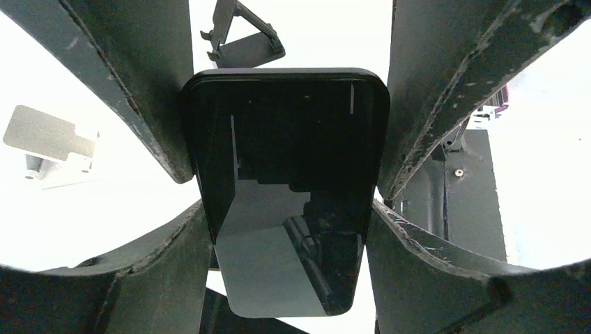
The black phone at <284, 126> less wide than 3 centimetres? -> no
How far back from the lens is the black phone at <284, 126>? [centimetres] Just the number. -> 10.5
